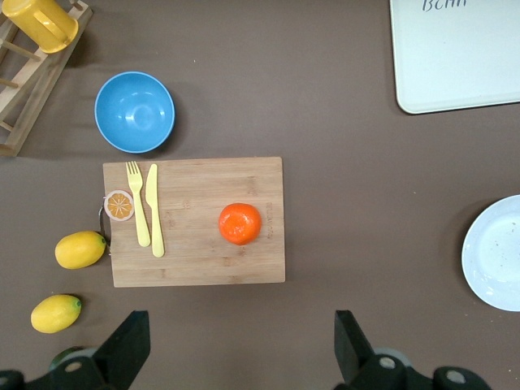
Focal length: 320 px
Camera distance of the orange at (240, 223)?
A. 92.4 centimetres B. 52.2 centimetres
B
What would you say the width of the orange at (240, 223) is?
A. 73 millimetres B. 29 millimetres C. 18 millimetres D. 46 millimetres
A
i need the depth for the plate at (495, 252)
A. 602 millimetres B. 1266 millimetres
A
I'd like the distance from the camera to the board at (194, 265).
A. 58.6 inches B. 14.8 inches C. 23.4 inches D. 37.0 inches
C
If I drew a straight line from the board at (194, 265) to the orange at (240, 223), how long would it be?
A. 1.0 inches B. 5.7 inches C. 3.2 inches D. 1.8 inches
B
